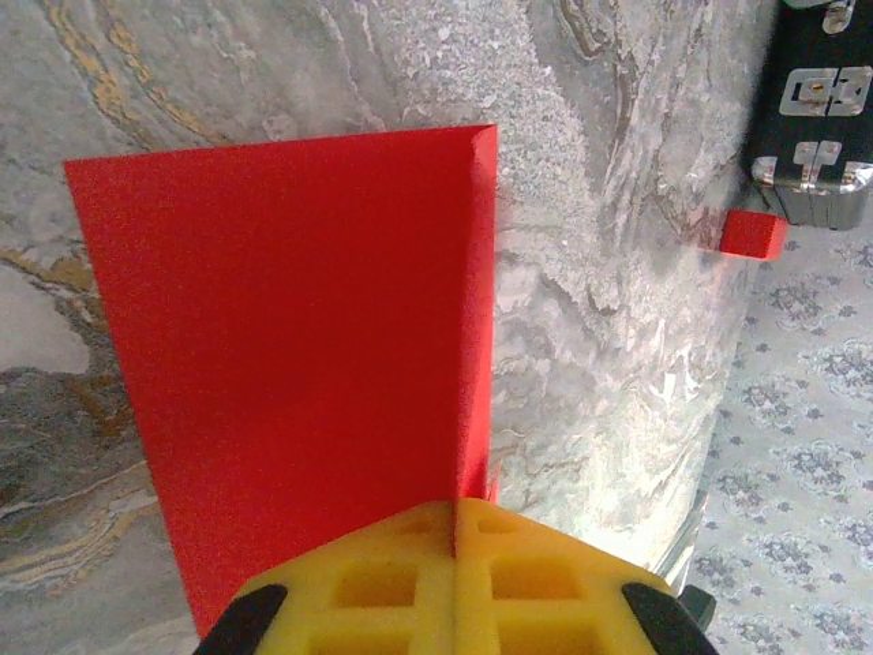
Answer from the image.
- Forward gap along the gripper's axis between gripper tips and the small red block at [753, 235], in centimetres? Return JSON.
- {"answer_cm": 28.3}
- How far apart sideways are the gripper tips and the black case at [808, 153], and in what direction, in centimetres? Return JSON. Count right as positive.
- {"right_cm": 21.5}
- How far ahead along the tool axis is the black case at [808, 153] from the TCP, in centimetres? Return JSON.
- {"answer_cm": 26.6}
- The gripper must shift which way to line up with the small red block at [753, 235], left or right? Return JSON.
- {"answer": "right"}
